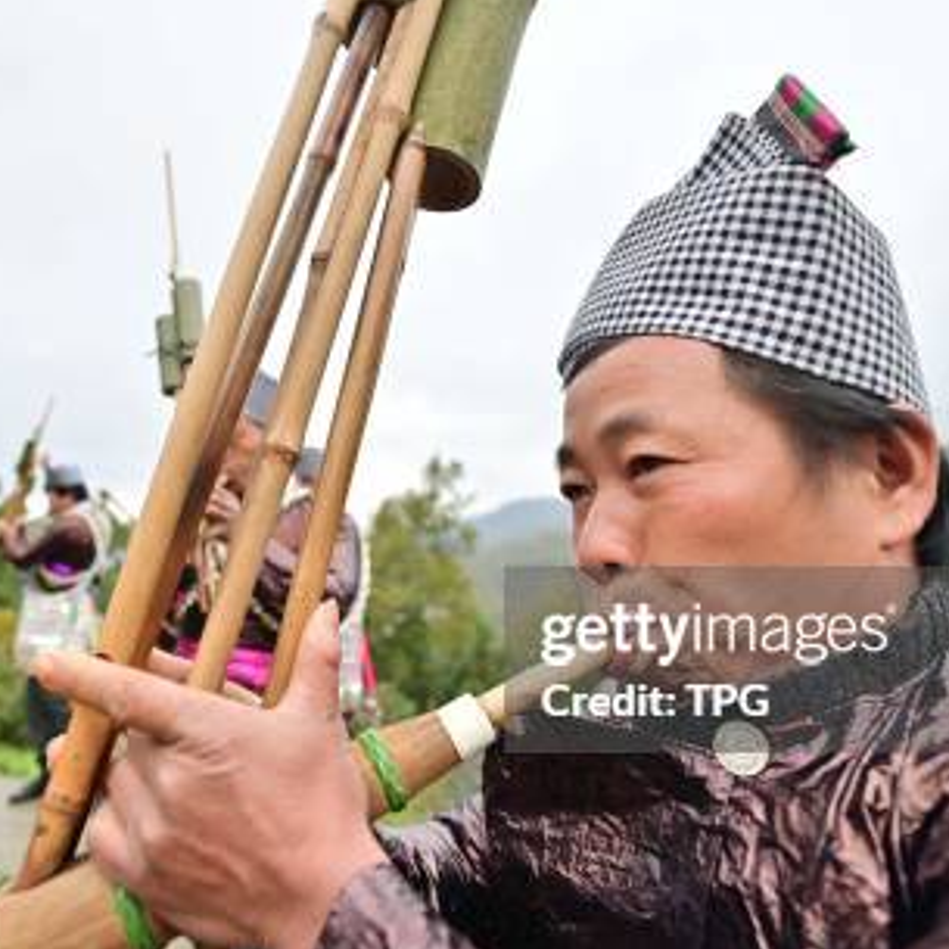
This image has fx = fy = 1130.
What's the distance from my viewpoint to the black and white checkered headscarf at pixel 760,262? In cm, please. -> In this image, the depth of the black and white checkered headscarf at pixel 760,262 is roughly 72.9 cm.
Would a ruler show the black and white checkered headscarf at pixel 760,262 as wider than 30 cm? -> no
In this picture, how far from the camera is the bamboo pipe tube at pixel 309,356? In cm, please. -> The image puts the bamboo pipe tube at pixel 309,356 at a depth of 69.6 cm.
How far away from the viewer does the lusheng instrument at pixel 104,922 sit? In cm, please. -> The depth of the lusheng instrument at pixel 104,922 is 59.8 cm.
